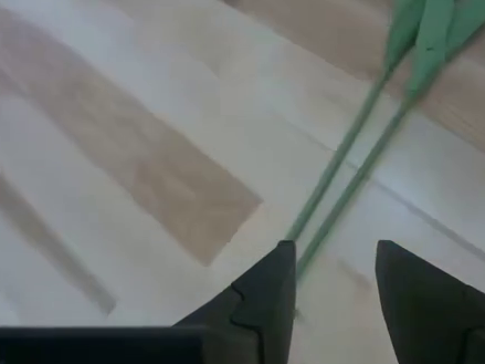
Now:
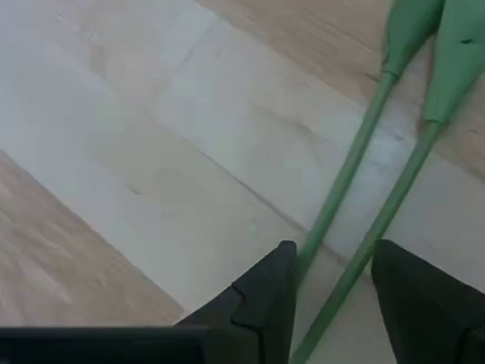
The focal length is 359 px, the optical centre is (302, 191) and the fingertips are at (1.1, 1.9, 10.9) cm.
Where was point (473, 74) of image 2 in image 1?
[434, 68]
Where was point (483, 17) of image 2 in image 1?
[438, 34]
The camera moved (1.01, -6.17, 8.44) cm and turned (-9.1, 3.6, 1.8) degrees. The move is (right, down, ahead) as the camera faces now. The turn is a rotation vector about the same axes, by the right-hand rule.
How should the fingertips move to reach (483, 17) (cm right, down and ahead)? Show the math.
Same point in image 1: (438, 34)
Lens distortion: small
Corrected for the turn = (438, 34) rotated by (9.1, -3.6, -1.8) degrees = (417, -39)
Parallax in x = 417 - 483 = -66 px
Pixels from centre = 417 - 302 = 115 px
Depth = (focal length × move right - pixels from centre × move ahead) / parallax = (359 × 1.01 - 115 × 8.44) / (-66) = (362.59 - 970.6) / (-66) = -608.01 / (-66) = 9.2 cm
Right of the camera = (x - centre x) × depth / focal length = (483 - 302) × 9.2 / 359 = 4.6 cm
Down from the camera = (y - centre y) × depth / focal length = (17 - 191) × 9.2 / 359 = -4.5 cm
From the fingertips = (right, down, depth) - fingertips = (4.6, -4.5, 9.2) - (1.1, 1.9, 10.9) = (3.5, -6.4, -1.7) cm
Between the fingers? no
